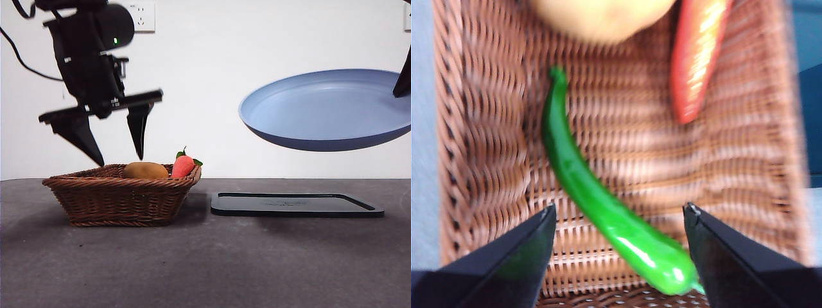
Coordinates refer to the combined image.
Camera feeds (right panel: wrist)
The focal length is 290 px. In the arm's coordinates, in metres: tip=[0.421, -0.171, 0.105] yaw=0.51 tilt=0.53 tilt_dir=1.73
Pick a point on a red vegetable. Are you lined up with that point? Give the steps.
Red vegetable: pixel (699, 54)
Spot straight below the gripper: (606, 208)
Offset right in the image ≈ 0.061 m
Offset up in the image ≈ 0.101 m
Image right, in the arm's axes = (cos(yaw), sin(yaw)) = (cos(0.51), sin(0.51)) = (0.873, 0.488)
Image up, in the arm's axes = (-sin(yaw), cos(yaw)) = (-0.488, 0.873)
Move = offset right × image right + offset up × image up = 0.061 × (0.873, 0.488) + 0.101 × (-0.488, 0.873) = (0.004, 0.118) m
Target = tip + move = (0.421, -0.171) + (0.004, 0.118) = (0.425, -0.053) m
Length of the move = √(0.004² + 0.118²) = 0.118 m
Lined up (within 0.02 m)? 0.118 ≥ 0.02, so no
